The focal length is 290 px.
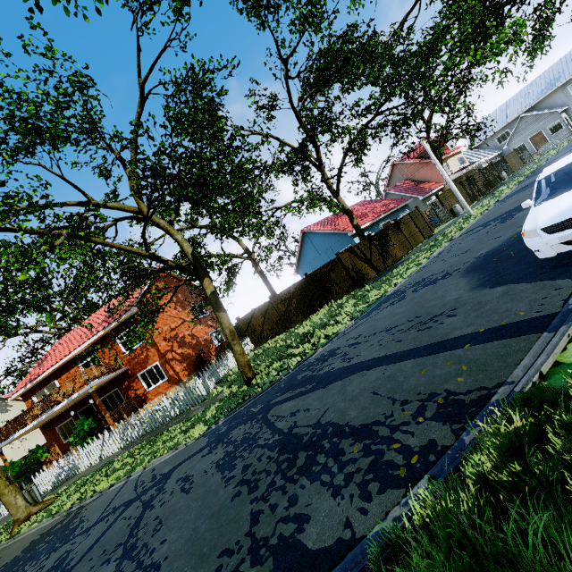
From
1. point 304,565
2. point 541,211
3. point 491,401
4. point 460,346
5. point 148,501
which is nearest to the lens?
point 304,565

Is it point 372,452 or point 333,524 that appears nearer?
point 333,524

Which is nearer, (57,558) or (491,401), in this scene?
(491,401)

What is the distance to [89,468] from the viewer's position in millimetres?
14164

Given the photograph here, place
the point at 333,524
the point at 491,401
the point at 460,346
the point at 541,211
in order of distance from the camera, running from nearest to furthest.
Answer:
1. the point at 333,524
2. the point at 491,401
3. the point at 460,346
4. the point at 541,211

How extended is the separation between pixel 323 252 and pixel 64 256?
22882 mm

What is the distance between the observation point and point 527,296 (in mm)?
4742

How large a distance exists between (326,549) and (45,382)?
27.4m

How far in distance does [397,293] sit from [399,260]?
9.46m

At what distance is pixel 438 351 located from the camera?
4.76m

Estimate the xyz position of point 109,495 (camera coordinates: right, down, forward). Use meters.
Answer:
(-5.11, 6.07, 8.28)

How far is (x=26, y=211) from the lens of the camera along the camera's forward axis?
19.1 feet

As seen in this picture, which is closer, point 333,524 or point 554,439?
point 554,439

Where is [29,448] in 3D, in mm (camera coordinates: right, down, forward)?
(-24875, 15704, 27688)

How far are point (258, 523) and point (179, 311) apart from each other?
2221 centimetres

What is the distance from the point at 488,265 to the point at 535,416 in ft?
19.8

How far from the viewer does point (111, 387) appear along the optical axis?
2062 cm

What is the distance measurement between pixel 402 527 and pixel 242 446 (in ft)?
13.8

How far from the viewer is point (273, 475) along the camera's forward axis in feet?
13.8

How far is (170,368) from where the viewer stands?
19500 millimetres

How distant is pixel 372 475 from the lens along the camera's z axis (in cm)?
308

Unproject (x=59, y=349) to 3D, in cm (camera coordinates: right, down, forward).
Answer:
(-1836, 518, 2317)

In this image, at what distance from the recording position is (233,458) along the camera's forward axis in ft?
18.3
